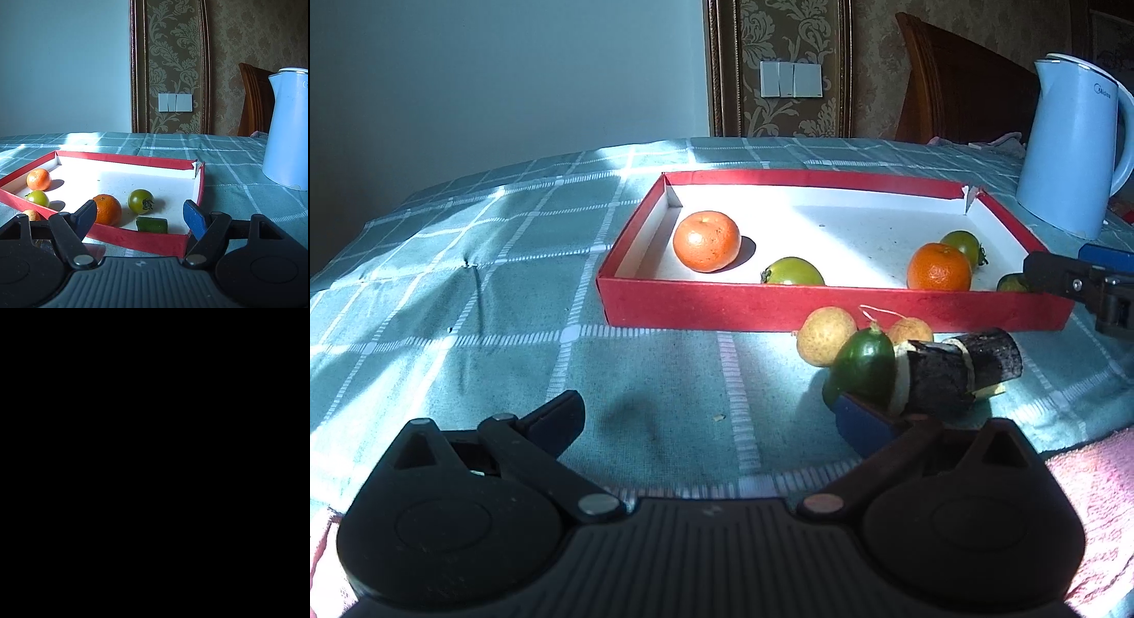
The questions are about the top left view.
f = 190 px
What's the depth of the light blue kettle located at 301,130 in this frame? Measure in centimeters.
Roughly 28.1 centimeters
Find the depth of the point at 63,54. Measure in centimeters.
Roughly 78.4 centimeters
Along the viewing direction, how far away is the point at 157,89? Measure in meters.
Roughly 0.881 meters
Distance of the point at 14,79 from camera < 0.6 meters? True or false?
False
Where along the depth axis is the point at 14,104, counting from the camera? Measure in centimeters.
Roughly 81.4 centimeters
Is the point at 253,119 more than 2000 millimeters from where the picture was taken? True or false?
False
